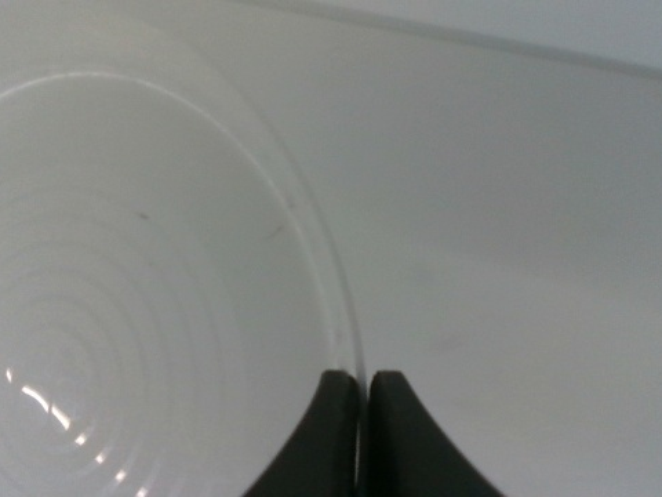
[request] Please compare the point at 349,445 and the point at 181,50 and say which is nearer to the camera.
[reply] the point at 349,445
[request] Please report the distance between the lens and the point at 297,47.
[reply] approximately 35 cm
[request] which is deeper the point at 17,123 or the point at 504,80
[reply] the point at 504,80
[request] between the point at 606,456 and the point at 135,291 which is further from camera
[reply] the point at 606,456
